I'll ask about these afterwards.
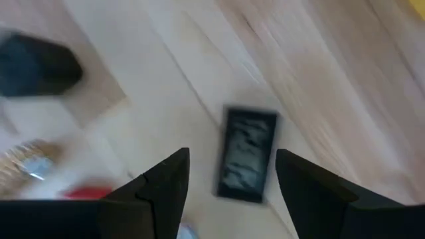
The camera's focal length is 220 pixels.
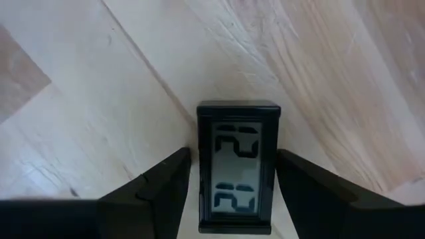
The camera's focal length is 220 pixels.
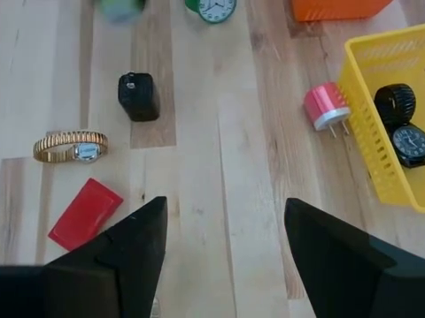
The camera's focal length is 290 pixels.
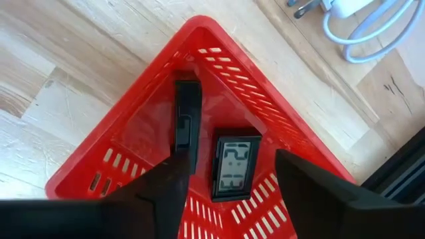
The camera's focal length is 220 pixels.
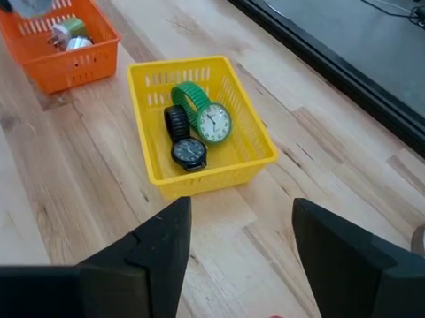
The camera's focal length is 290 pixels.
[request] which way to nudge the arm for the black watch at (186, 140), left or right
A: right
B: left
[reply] B
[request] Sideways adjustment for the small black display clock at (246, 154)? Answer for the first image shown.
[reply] Right: 1.1 centimetres
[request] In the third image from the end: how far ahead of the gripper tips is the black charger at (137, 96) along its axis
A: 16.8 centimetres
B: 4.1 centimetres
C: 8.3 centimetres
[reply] A
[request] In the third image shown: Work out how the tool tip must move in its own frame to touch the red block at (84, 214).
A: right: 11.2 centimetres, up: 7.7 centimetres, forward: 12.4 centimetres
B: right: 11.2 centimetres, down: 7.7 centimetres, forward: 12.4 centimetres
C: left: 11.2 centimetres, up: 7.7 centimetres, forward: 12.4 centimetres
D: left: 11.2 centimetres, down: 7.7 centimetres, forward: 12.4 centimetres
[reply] D
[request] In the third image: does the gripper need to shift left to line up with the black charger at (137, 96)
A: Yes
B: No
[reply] A
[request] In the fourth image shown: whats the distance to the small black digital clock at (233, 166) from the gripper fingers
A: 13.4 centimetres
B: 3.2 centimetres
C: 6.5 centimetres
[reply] C
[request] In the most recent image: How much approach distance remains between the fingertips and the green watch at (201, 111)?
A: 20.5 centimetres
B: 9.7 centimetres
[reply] A
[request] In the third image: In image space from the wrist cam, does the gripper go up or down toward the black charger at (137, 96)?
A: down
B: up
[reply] B
